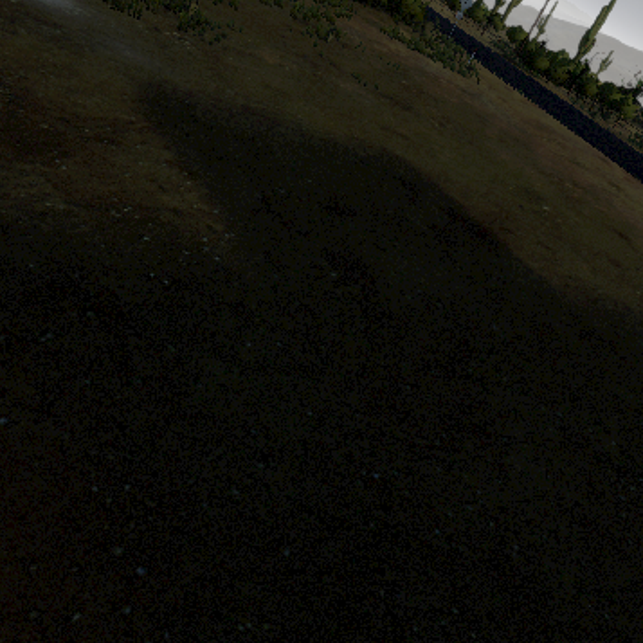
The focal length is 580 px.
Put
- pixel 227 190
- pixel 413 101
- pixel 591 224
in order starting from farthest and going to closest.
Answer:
pixel 413 101, pixel 591 224, pixel 227 190

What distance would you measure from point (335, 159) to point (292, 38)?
8.53m

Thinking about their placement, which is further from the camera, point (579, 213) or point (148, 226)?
point (579, 213)

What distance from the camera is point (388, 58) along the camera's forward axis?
20626 mm

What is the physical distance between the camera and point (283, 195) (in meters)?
8.11

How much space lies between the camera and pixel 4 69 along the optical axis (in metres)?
7.86

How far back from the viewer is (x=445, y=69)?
2376cm

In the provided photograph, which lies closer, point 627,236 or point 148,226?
point 148,226

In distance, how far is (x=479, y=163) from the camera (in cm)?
1422

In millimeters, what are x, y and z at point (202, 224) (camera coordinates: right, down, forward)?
(-1264, -1069, 6548)

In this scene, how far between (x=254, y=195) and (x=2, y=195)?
9.50 feet

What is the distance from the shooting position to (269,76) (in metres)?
12.7

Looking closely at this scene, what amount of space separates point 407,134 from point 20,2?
781 centimetres

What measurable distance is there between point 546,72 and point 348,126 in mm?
35487

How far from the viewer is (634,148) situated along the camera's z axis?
104ft

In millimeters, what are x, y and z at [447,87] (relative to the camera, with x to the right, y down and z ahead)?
(4726, -8646, 20906)

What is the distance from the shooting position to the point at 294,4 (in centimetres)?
2033

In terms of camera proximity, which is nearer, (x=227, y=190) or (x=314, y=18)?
(x=227, y=190)

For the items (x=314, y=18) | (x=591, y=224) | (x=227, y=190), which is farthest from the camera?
(x=314, y=18)

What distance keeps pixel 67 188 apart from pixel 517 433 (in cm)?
521

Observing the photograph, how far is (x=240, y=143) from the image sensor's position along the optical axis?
353 inches

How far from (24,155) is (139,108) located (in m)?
2.48

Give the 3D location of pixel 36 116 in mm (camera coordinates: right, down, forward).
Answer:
(-3231, -2374, 7139)
